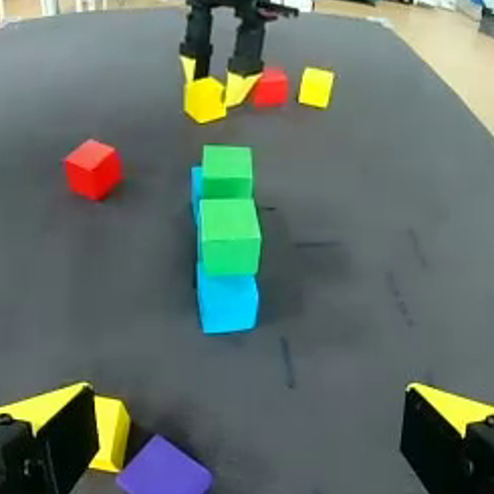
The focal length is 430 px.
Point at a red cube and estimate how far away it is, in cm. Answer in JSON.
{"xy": [93, 166], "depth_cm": 28.2}
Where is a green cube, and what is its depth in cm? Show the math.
Pixel: (226, 220)
Edge pixels: (230, 200), (230, 275)
Size in pixels = 275 - 200 = 75 px
Actual size ~ 4.0 cm
Depth = focal length * actual size / size in pixels = 430 * 4.0 / 75 = 22.9 cm
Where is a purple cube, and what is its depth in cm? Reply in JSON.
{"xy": [164, 478], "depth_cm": 15.4}
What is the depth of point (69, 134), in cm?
35.6
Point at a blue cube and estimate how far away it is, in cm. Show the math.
Pixel: (226, 297)
Edge pixels: (198, 299), (256, 295)
Size in pixels = sqrt((256 - 198)**2 + (299 - 295)**2) = 58 px
Actual size ~ 3.1 cm
Depth = focal length * actual size / size in pixels = 430 * 3.1 / 58 = 23.0 cm
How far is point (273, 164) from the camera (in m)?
0.354
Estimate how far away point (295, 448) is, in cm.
19.8
